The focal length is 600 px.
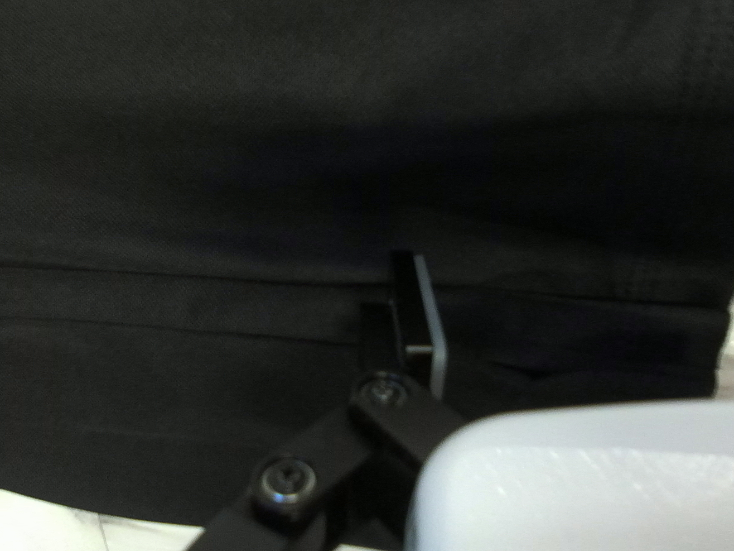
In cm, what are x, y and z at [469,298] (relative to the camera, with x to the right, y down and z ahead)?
(2.8, 0.6, 16.6)

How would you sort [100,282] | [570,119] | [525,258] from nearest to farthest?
[570,119] < [525,258] < [100,282]

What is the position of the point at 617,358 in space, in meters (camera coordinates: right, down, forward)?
(0.068, 0.023, 0.168)

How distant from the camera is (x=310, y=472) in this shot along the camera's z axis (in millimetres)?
93

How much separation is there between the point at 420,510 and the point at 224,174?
113 mm

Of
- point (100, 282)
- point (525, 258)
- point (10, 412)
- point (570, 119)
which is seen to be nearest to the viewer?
point (570, 119)

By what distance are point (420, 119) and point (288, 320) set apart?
7.4 cm

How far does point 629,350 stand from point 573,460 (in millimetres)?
105

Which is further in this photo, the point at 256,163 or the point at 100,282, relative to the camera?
the point at 100,282

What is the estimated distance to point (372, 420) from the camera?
3.79 inches

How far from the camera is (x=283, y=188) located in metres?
0.162

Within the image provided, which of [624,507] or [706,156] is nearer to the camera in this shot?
[624,507]

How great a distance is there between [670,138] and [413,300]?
7.0 centimetres

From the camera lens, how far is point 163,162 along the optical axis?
16.1 cm

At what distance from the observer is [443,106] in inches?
5.52

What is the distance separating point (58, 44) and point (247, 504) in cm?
12.3

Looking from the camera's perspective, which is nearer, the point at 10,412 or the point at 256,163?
the point at 256,163

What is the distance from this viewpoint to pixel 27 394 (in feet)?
0.692

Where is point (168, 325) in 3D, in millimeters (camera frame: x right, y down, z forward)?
(-63, 16, 188)

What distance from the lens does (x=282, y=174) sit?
15.9 centimetres

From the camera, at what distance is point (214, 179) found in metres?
0.162

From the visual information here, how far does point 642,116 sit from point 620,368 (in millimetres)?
70

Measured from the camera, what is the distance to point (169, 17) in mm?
143
